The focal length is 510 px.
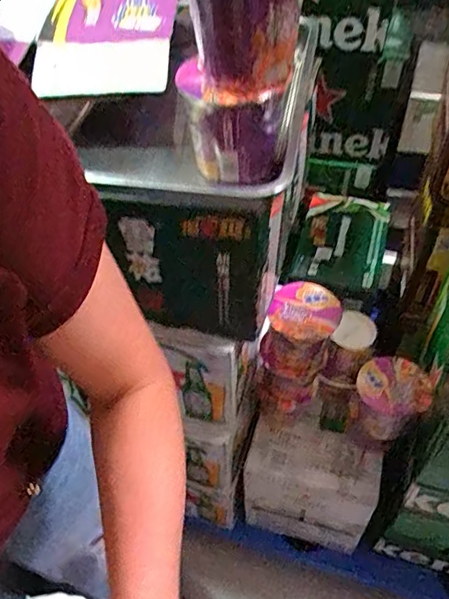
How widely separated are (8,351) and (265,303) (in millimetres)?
430

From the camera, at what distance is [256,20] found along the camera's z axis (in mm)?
429

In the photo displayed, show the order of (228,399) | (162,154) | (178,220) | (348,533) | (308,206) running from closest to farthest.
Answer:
(178,220) < (162,154) < (228,399) < (348,533) < (308,206)

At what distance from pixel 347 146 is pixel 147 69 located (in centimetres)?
72.1

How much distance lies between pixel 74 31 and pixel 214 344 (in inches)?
16.30

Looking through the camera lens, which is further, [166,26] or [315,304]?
[315,304]

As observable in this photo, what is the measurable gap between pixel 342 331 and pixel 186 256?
0.408 m

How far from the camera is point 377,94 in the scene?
1.102m

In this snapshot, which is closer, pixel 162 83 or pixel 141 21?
pixel 162 83

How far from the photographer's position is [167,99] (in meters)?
0.558

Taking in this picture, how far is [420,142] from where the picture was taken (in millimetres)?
1089

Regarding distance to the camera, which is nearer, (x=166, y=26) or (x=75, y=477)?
(x=75, y=477)

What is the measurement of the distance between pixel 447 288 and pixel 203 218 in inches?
19.40

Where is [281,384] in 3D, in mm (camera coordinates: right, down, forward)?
(94, 145, 847)

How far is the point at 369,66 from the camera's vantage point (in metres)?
1.029

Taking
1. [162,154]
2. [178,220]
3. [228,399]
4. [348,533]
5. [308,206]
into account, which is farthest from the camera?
[308,206]

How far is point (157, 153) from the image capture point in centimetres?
60.1

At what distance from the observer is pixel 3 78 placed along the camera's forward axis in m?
0.208

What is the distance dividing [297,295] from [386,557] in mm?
643

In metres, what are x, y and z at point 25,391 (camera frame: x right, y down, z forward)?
(-0.108, 0.050, 0.268)

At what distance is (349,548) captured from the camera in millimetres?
1040

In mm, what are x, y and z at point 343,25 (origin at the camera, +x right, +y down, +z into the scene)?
(216, -495, 977)

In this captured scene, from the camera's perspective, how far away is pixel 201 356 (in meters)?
0.674
